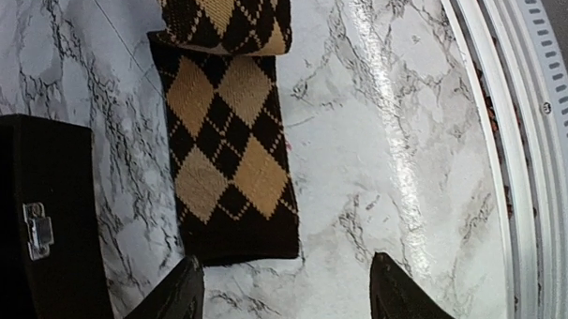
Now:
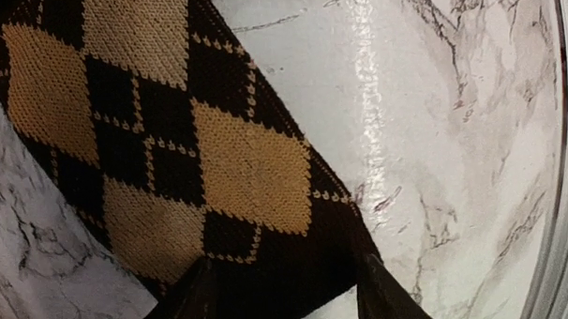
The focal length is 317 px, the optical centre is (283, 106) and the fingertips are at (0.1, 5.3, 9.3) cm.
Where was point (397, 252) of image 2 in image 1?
[385, 235]
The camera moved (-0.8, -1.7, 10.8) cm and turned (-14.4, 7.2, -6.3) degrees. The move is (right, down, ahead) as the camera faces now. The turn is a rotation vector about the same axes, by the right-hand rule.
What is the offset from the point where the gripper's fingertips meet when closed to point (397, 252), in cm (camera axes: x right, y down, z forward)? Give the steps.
Match in image 1: (385, 235)
Lens distortion: large, but it mostly cancels out here
Corrected for the turn = (385, 235) rotated by (14.4, -7.2, 6.3) degrees = (328, 154)
Shift in y = 154 - 252 = -98 px
Pixels from centre = 154 - 106 = 48 px
Depth = (focal length * move down - pixels from centre * move ahead) / shift = (317 * (-1.7) - 48 * 10.8) / (-98) = (-538.9 - 518.4) / (-98) = -1057.3 / (-98) = 10.8 cm
Right of the camera ≈ 4.4 cm
Down from the camera ≈ 5.6 cm
From the fingertips = (right, down, depth) - fingertips = (4.4, 5.6, 10.8) - (0.1, 5.3, 9.3) = (4.3, 0.3, 1.5) cm
Is that point where the fingertips would close? maybe
